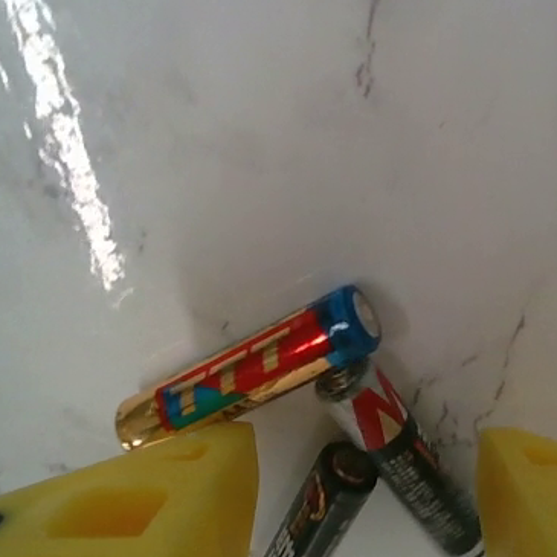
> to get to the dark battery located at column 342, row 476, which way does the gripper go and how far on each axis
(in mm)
left by 4, down by 5, forward by 0
